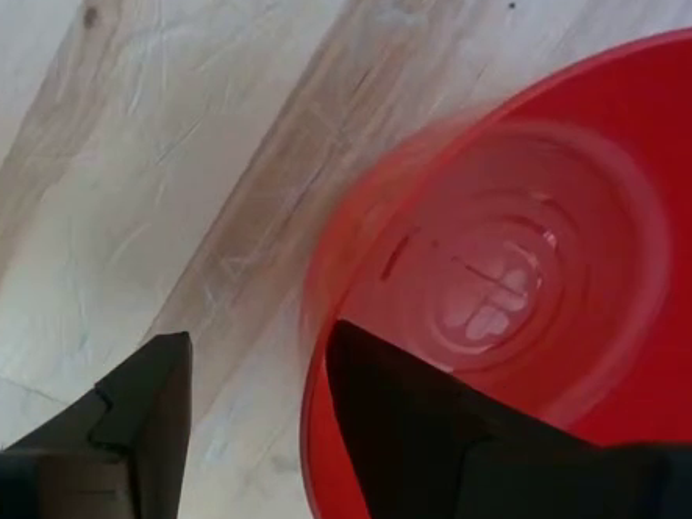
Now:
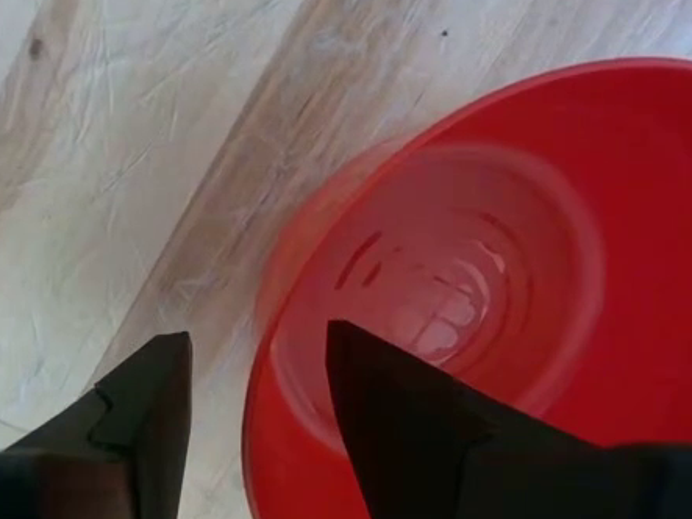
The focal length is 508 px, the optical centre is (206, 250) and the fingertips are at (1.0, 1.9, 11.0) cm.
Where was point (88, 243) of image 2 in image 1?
[136, 217]
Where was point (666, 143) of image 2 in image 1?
out of view
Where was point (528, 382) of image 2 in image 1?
[583, 370]
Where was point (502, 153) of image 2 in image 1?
[568, 132]
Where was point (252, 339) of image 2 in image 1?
[299, 319]
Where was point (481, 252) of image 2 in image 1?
[539, 238]
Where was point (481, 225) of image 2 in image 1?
[541, 210]
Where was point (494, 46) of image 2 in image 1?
[563, 19]
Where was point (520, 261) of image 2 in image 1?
[580, 248]
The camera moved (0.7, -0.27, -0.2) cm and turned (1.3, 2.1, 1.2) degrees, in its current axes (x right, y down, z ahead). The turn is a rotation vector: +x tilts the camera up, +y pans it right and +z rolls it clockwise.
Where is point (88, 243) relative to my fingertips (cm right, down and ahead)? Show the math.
In image 1: (136, 217)
Lens distortion: small
With the camera's turn undone = (136, 217) rotated by (-1.3, -2.1, -1.2) degrees = (116, 230)
Parallax in x = 116 - 88 = 28 px
Pixels from centre = 116 - 206 = -90 px
Depth = (focal length · move right - pixels from centre · move ahead) / parallax = (508 · 0.7 - (-90) · (-0.2)) / 28 = (355.6 - 18) / 28 = 337.6 / 28 = 12.1 cm
Right of the camera = (x - centre x) · depth / focal length = (88 - 206) · 12.1 / 508 = -2.8 cm
Down from the camera = (y - centre y) · depth / focal length = (243 - 250) · 12.1 / 508 = -0.2 cm
Offset = (right, down, depth) - fingertips = (-2.8, -0.2, 12.1) - (1.0, 1.9, 11.0) = (-3.8, -2.1, 1.1) cm
Would closing now pinch that exact spot? no
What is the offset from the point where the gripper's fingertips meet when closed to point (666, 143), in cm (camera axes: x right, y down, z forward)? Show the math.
In image 1: out of view, so can't triangulate
Depth ≈ 11.1 cm
Right of the camera ≈ 10.2 cm
Down from the camera ≈ -2.4 cm
Offset = (right, down, depth) - fingertips = (10.2, -2.4, 11.1) - (1.0, 1.9, 11.0) = (9.2, -4.3, 0.1) cm
Would closing now pinch that exact spot? no
